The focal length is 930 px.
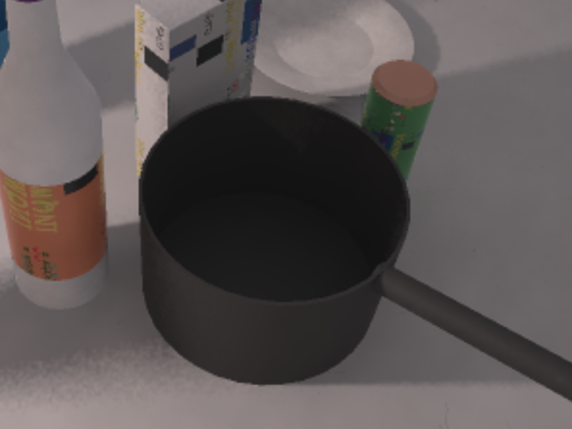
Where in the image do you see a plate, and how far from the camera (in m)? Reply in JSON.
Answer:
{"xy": [328, 37], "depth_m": 0.973}

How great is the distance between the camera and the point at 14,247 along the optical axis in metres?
0.687

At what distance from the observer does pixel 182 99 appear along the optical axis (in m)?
0.732

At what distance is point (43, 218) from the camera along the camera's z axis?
25.25 inches

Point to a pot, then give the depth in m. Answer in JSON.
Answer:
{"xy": [295, 239], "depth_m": 0.799}

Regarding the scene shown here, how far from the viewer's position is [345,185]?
2.566 feet

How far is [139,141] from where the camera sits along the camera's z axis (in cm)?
78.9

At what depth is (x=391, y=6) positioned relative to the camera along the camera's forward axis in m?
0.996

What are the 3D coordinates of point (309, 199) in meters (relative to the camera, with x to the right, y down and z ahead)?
(0.020, -0.014, 0.820)

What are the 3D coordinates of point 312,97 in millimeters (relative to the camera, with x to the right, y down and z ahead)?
(26, -115, 919)

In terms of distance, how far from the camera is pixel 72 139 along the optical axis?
594 mm

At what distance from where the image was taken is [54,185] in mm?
617
